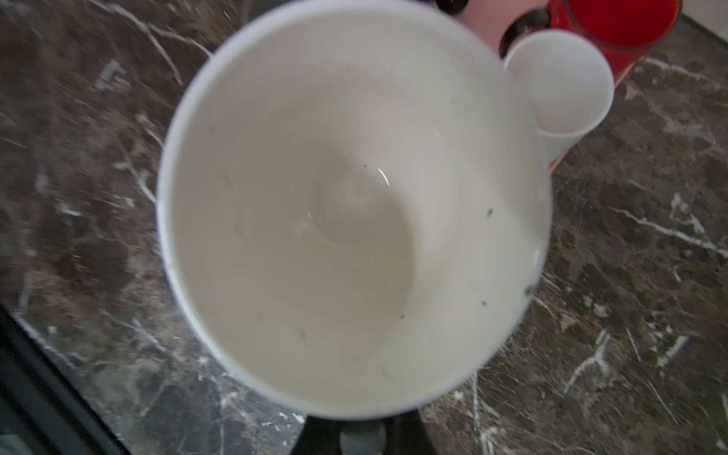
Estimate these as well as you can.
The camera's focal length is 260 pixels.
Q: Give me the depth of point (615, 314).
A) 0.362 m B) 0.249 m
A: B) 0.249 m
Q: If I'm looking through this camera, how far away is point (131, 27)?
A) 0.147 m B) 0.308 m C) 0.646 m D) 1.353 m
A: B) 0.308 m
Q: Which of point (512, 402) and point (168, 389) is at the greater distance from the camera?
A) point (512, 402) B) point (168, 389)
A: B) point (168, 389)
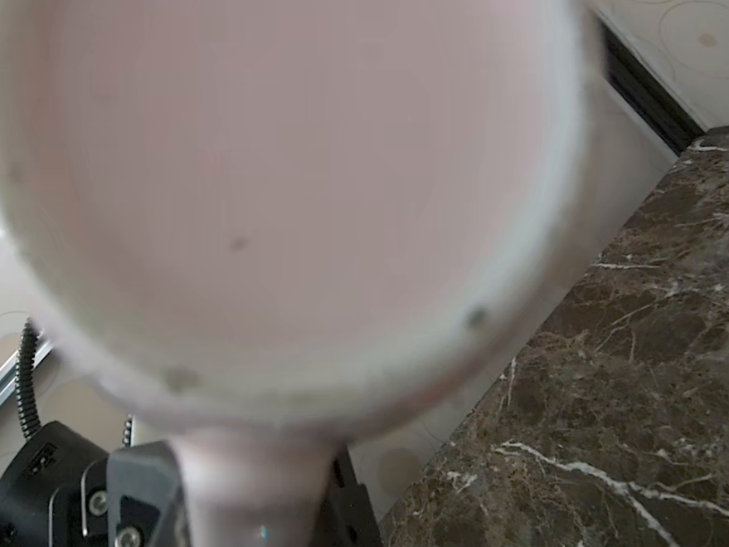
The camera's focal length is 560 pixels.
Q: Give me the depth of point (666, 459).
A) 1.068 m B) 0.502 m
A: B) 0.502 m
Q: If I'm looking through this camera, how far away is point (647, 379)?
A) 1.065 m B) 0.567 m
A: B) 0.567 m
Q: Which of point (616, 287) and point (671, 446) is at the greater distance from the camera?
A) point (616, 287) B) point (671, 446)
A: A) point (616, 287)
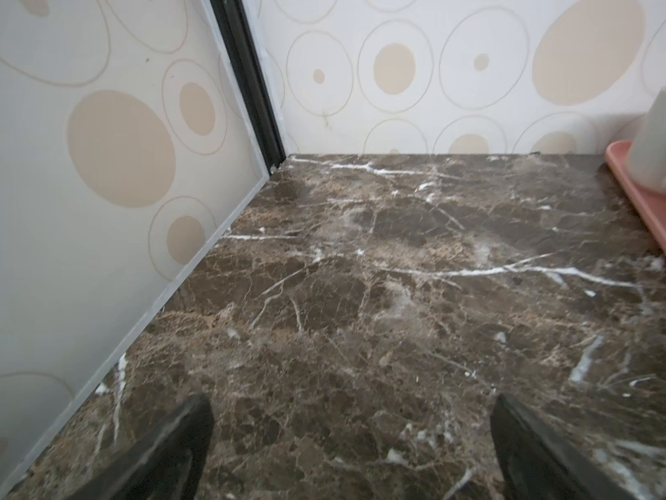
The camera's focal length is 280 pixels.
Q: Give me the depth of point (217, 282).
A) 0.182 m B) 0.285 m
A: B) 0.285 m
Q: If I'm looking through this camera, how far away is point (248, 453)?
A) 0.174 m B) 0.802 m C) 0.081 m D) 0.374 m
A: A) 0.174 m
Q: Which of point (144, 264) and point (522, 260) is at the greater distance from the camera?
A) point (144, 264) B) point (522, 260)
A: A) point (144, 264)
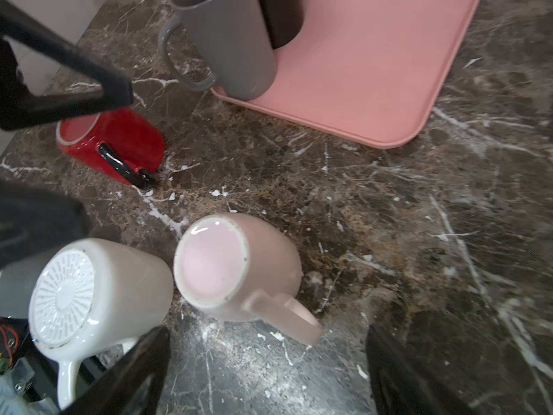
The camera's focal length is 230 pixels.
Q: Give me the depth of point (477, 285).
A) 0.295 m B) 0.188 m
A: B) 0.188 m
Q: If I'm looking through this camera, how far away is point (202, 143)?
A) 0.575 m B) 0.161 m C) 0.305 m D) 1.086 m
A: C) 0.305 m
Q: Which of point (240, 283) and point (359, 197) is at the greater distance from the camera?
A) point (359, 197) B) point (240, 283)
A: A) point (359, 197)
